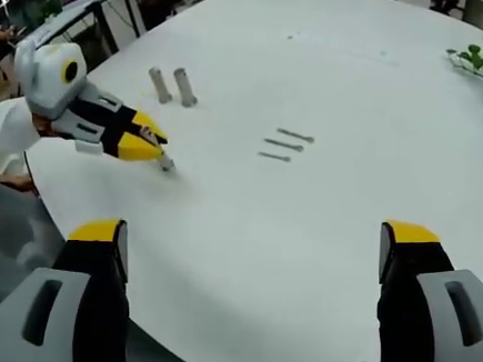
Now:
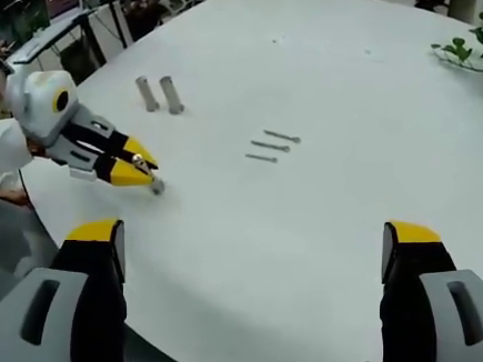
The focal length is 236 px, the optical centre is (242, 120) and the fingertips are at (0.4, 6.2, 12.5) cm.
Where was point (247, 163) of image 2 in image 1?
[259, 160]
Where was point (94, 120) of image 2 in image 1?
[102, 96]
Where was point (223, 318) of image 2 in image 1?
[226, 311]
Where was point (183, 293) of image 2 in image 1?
[187, 283]
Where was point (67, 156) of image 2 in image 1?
[73, 128]
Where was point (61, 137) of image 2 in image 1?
[68, 111]
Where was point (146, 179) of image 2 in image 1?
[154, 152]
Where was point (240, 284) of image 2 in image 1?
[245, 279]
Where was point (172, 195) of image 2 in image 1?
[182, 180]
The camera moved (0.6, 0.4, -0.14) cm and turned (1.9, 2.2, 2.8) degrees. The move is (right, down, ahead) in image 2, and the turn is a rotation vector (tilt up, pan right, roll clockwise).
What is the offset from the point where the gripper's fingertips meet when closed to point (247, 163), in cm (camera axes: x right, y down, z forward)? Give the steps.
In image 1: (259, 160)
Lens distortion: small
With the camera's turn undone = (259, 160) rotated by (-1.9, -2.2, -2.8) degrees = (252, 167)
Disparity in x = 252 - 247 = 5 px, too small to triangulate
Depth by eye: about 29.2 cm
Right of the camera = (x - centre x) * depth / focal length = (247 - 242) * 29.2 / 236 = 0.6 cm
Down from the camera = (y - centre y) * depth / focal length = (163 - 120) * 29.2 / 236 = 5.3 cm
Offset = (right, down, depth) - fingertips = (0.6, 5.3, 29.2) - (0.4, 6.2, 12.5) = (0.2, -0.9, 16.7) cm
Would closing now pinch that exact spot? no
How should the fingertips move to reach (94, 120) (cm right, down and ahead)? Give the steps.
In image 1: (102, 96)
Lens distortion: too large to triangulate
Depth by eye: about 24.5 cm
Right of the camera: about -17.8 cm
Down from the camera: about 0.0 cm
Offset = (right, down, depth) - fingertips = (-17.8, 0.0, 24.5) - (0.4, 6.2, 12.5) = (-18.2, -6.2, 12.0) cm
Would closing now pinch that exact spot? no
